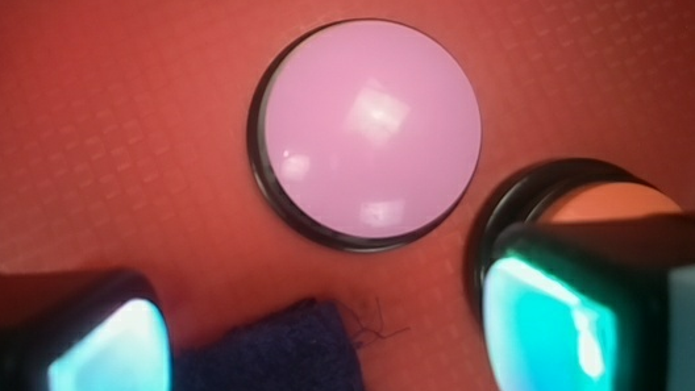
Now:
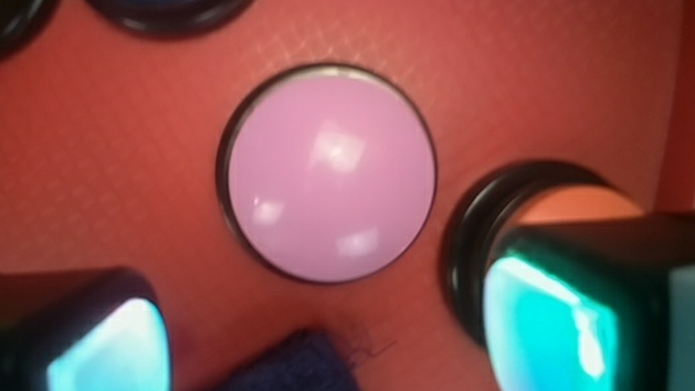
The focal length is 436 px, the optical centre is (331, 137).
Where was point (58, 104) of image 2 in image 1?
[100, 24]
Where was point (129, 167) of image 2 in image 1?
[160, 98]
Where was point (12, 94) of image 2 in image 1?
[56, 7]
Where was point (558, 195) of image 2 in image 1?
[604, 189]
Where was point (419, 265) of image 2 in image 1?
[443, 250]
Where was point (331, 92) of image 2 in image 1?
[385, 42]
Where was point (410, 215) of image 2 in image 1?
[449, 181]
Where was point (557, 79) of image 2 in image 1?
[607, 83]
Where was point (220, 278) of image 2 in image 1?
[233, 229]
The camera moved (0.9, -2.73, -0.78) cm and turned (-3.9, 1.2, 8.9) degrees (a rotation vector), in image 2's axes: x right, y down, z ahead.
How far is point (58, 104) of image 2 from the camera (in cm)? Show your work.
Same point in image 1: (100, 24)
Lens distortion: too large to triangulate
Depth: about 16.8 cm
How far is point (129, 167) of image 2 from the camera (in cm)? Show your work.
Same point in image 1: (160, 98)
Lens distortion: small
Without the rotation = (160, 98) rotated by (3.9, -1.2, -8.9) degrees = (142, 96)
Parallax in y = 96 - 167 = -71 px
Pixels from centre = 96 - 137 = -41 px
Depth = (focal length * move down - pixels from centre * move ahead) / parallax = (436 * (-2.73) - (-41) * (-0.78)) / (-71) = (-1190.28 - 31.98) / (-71) = -1222.26 / (-71) = 17.2 cm
